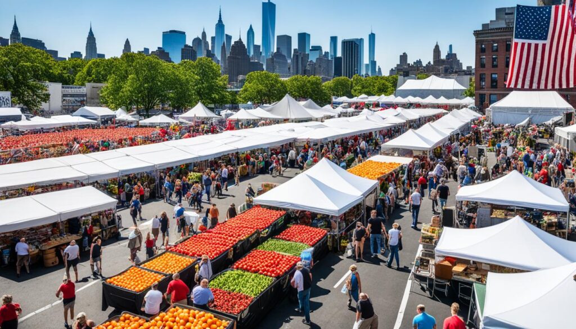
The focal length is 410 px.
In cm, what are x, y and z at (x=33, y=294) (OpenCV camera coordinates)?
(-615, 315, 1002)

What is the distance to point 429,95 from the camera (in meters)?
78.6

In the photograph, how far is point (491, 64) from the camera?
66.9 metres

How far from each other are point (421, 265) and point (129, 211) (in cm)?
1201

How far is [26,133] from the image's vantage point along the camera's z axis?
135 feet

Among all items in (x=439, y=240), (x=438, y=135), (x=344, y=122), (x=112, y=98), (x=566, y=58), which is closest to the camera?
(x=439, y=240)

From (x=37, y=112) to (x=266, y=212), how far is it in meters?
60.9

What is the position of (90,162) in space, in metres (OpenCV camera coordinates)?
(-8.58, -0.07, 17.98)

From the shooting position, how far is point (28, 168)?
16500mm

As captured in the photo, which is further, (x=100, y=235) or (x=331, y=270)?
(x=100, y=235)

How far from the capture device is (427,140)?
77.7 feet

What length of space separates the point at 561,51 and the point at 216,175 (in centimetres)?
1521

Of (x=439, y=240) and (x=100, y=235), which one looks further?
(x=100, y=235)

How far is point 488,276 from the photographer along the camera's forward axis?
7.70 m

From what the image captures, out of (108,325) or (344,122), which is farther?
(344,122)

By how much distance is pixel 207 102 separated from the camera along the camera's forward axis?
68.1m

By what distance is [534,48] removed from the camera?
14.7 m

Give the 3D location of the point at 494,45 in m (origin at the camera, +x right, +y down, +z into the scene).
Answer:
(33.06, -19.12, 66.44)

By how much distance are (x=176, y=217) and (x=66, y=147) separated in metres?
18.2

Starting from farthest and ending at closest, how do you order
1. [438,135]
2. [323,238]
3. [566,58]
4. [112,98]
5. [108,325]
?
[112,98], [438,135], [566,58], [323,238], [108,325]

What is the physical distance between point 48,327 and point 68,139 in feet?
86.0

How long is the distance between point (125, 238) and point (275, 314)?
24.0 ft

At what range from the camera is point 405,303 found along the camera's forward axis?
9.39 metres
